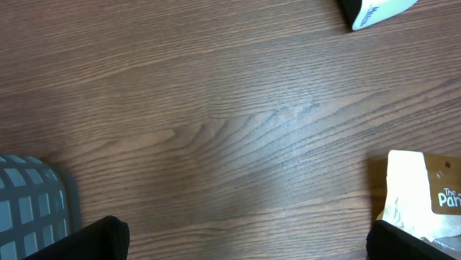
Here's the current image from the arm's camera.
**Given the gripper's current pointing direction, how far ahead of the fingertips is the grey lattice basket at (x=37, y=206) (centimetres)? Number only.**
11.1

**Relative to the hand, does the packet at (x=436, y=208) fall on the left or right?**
right

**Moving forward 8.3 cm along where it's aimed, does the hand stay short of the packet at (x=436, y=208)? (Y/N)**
Y.

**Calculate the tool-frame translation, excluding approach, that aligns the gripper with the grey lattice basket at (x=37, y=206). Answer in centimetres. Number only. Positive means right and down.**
[-19.2, 8.4]

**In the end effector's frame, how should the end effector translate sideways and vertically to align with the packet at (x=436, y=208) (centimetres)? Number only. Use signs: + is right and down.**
[20.5, 11.0]

